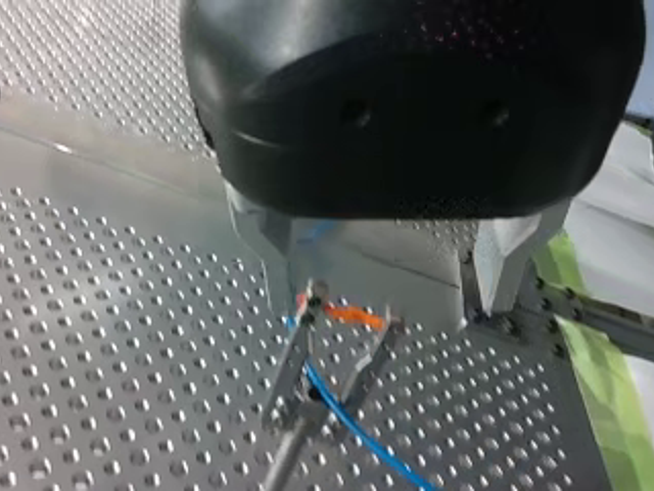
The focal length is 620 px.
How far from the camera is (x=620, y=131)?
1077 mm

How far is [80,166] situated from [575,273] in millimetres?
458

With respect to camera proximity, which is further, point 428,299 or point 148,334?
point 428,299

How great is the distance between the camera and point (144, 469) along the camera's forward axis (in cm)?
30.6

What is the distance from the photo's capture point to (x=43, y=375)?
0.330m

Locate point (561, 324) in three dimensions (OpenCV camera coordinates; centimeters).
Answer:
(20.0, 6.7, 52.5)

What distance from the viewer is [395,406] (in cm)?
38.9

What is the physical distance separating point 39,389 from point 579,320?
428 millimetres

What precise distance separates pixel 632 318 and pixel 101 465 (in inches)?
19.00

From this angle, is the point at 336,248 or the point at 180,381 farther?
the point at 336,248

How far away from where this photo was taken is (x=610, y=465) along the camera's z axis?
0.408 meters

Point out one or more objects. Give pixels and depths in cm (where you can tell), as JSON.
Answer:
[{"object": "fork clip", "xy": [366, 365], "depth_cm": 19.9}, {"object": "blue cable", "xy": [360, 434]}]

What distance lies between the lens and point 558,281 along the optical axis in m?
0.582

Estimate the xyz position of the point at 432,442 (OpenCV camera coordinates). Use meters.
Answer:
(0.064, 0.121, 0.376)

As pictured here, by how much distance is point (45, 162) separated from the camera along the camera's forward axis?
47.5 cm

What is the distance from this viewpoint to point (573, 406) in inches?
17.52

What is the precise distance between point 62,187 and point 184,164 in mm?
107

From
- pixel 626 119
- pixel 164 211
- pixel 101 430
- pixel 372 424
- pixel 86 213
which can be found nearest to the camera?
pixel 101 430
